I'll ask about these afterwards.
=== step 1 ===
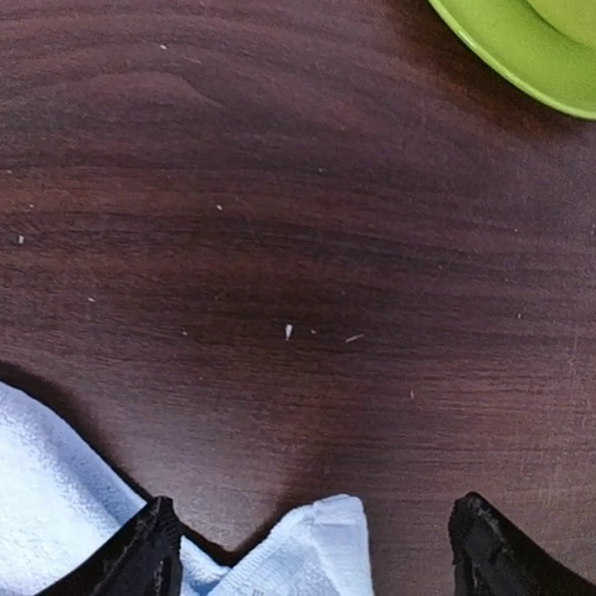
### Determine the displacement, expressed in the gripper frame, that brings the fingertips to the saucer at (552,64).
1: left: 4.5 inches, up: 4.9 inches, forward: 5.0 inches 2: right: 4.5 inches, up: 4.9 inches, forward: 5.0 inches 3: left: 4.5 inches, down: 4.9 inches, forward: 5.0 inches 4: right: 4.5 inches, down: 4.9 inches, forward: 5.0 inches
2

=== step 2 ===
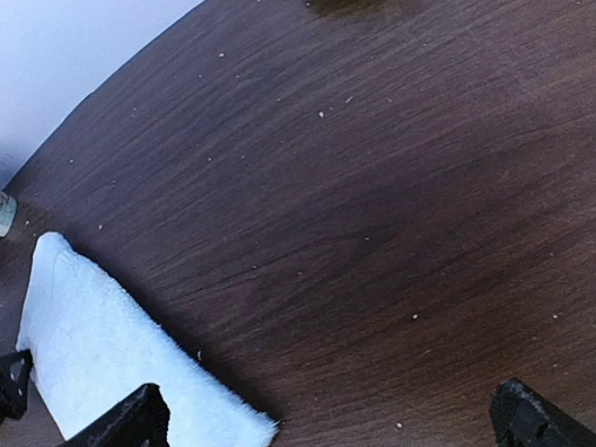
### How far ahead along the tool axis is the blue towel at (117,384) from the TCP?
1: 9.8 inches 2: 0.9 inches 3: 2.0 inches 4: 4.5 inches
4

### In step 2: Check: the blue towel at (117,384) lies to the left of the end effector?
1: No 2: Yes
2

